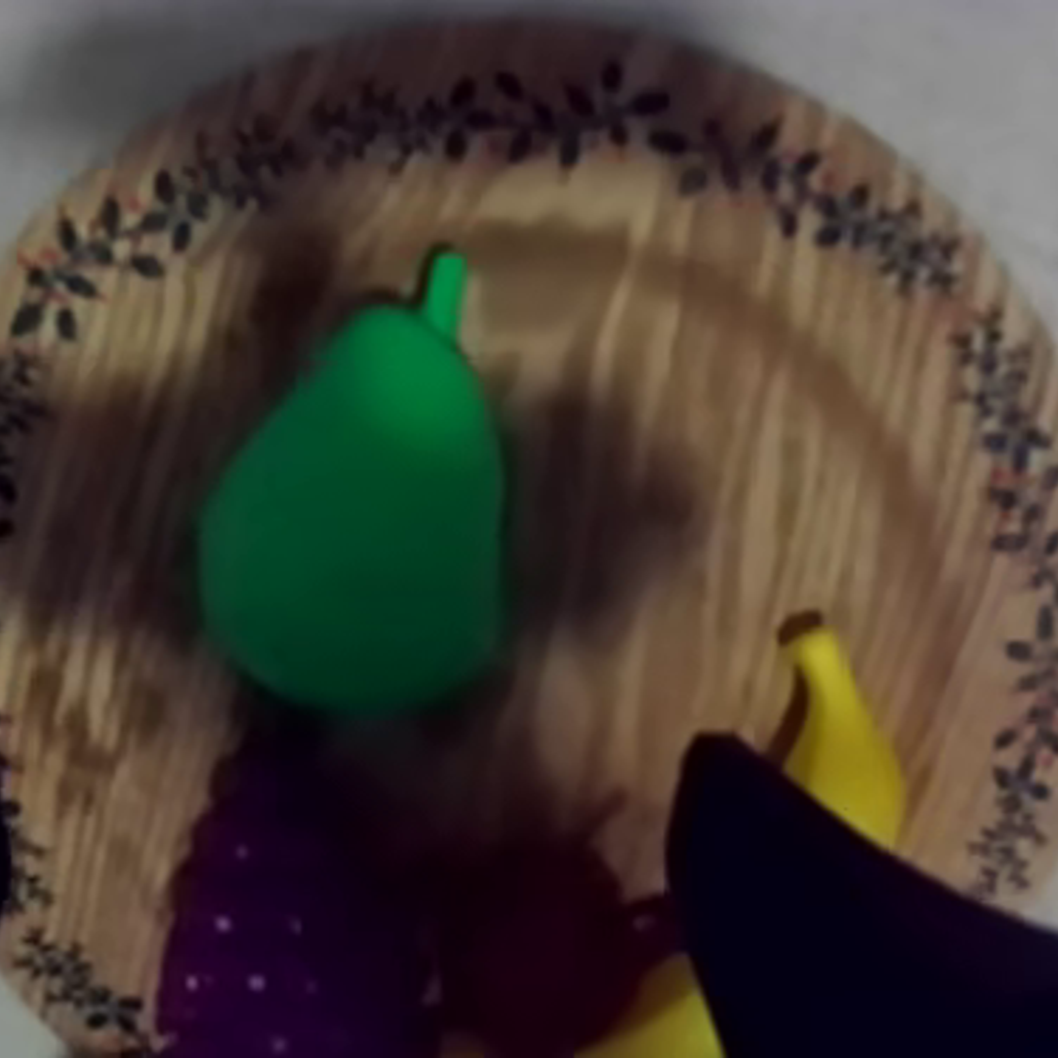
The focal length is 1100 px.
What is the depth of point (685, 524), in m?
0.24
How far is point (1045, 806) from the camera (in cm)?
23.9
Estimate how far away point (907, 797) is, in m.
0.25
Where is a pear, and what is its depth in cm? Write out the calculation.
Location: (353, 524)
Endpoints: (351, 319), (351, 710)
Size in the image = 710 - 319 = 391 px
Actual size ≈ 7.7 cm
Depth = focal length × actual size / size in the image = 1100 × 7.7 / 391 = 21.7 cm
